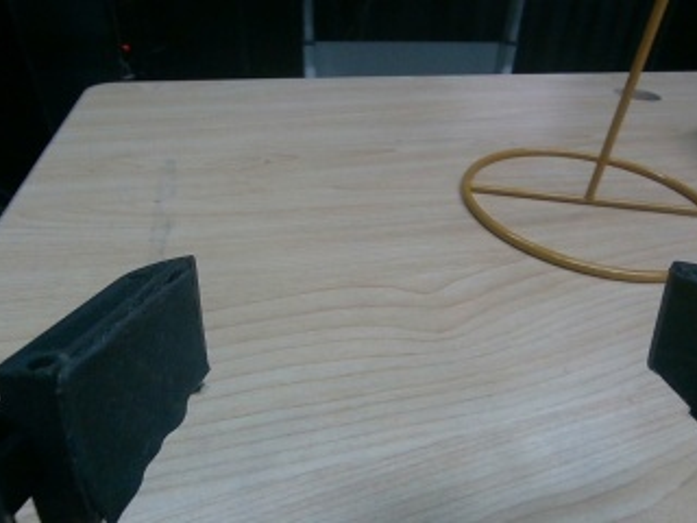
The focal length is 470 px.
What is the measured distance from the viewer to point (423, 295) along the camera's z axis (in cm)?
21.6

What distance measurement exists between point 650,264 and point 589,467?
0.137 meters

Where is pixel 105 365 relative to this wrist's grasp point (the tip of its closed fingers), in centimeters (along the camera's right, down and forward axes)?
(-5.0, 0.6, -4.9)

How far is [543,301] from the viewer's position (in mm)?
212

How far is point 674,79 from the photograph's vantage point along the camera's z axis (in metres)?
0.560

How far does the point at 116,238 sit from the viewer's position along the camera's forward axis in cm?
25.1

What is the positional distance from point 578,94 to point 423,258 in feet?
1.211

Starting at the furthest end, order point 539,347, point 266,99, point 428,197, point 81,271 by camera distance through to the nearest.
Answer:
point 266,99
point 428,197
point 81,271
point 539,347

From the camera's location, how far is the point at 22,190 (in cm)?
29.1

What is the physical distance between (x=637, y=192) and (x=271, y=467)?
0.950ft

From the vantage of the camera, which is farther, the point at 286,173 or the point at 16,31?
the point at 16,31

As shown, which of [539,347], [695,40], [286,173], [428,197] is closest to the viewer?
[539,347]

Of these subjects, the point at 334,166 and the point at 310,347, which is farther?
the point at 334,166

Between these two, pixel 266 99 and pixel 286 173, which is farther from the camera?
pixel 266 99

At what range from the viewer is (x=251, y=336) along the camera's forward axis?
195 mm

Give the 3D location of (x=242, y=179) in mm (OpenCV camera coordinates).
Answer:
(-67, -52, 307)

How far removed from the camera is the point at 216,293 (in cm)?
21.7

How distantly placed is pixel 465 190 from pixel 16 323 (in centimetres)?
23.7

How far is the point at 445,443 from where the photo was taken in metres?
0.154

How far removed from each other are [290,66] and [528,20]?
4.050ft

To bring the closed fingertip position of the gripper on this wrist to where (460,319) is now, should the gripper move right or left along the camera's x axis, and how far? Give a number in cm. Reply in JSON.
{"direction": "right", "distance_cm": 3.1}

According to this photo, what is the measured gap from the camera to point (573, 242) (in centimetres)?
25.1

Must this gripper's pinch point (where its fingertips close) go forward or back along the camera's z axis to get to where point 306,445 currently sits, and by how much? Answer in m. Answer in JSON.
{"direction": "forward", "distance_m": 0.042}

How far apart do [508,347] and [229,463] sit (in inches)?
4.44

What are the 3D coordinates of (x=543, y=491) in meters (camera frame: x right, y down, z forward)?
(0.060, 0.070, 0.140)

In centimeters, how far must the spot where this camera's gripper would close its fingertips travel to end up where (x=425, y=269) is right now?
12.1

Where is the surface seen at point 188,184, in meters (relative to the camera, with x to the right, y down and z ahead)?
(-0.099, -0.048, 0.302)
